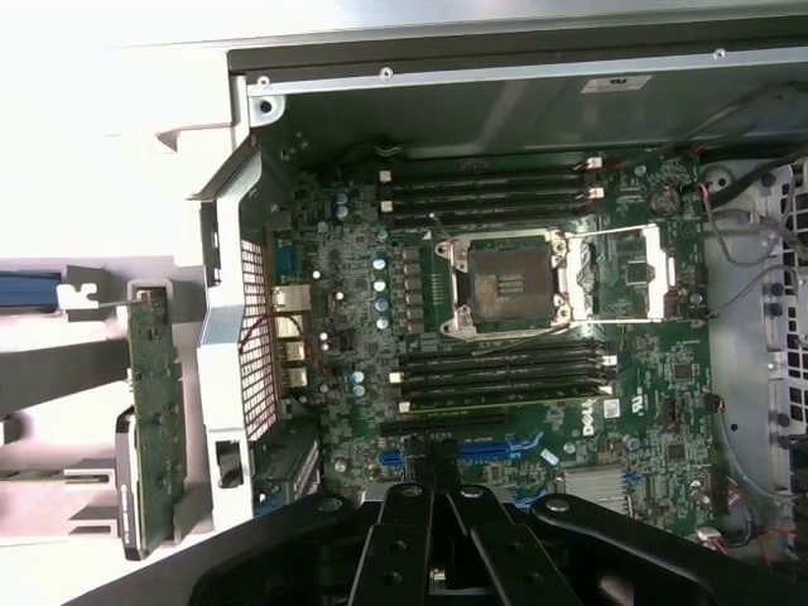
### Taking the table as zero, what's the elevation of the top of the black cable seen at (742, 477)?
4.9 cm

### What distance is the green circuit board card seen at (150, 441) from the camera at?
30.1 cm

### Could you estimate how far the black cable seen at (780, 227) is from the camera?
33.4 cm

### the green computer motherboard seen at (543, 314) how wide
30.2 cm

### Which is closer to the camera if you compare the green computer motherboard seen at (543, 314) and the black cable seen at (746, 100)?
the black cable

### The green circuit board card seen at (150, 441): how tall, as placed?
7.7 cm

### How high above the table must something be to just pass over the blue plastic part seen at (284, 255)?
2.7 cm

